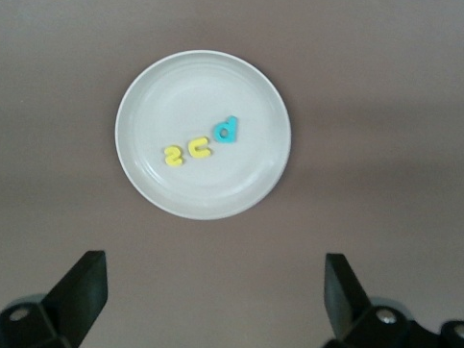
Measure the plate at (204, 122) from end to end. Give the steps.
Real span ≈ 19.9 cm
Edge pixels: (115, 134), (290, 134)
Span in pixels = 290 - 115 = 175 px
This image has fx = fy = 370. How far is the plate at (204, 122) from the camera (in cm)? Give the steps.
Distance from the camera = focal length * real span / span in pixels = 370 * 19.9 / 175 = 42.1 cm
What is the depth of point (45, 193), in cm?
46.3
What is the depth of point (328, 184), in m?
0.46
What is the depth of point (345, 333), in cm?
11.7
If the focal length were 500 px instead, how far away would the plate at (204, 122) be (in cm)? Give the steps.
Distance from the camera = focal length * real span / span in pixels = 500 * 19.9 / 175 = 56.9 cm
